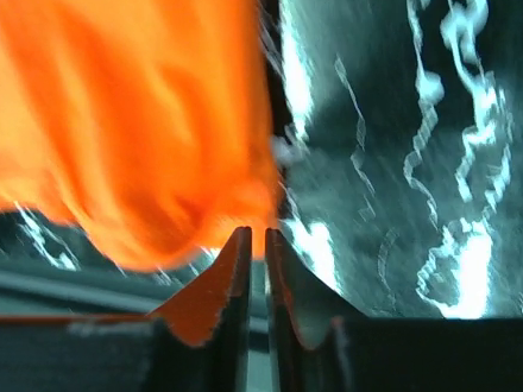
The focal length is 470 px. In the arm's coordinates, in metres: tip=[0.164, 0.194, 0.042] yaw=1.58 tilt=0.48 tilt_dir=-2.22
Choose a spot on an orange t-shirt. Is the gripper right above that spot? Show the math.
Orange t-shirt: at (71, 62)
Where the gripper would land: (293, 183)
Gap right in the image ≈ -0.084 m
Gap up in the image ≈ 0.041 m
Image right, in the arm's axes = (cos(yaw), sin(yaw)) = (cos(1.58), sin(1.58)) = (-0.009, 1.000)
Image up, in the arm's axes = (-sin(yaw), cos(yaw)) = (-1.000, -0.009)
Move = gap right × image right + gap up × image up = -0.084 × (-0.009, 1.000) + 0.041 × (-1.000, -0.009) = (-0.040, -0.084) m
Goal = tip + move = (0.164, 0.194) + (-0.040, -0.084) = (0.124, 0.110) m
Distance to move = √((-0.040)² + (-0.084)²) = 0.093 m
Lined up (within 0.02 m)? 0.093 ≥ 0.02, so no
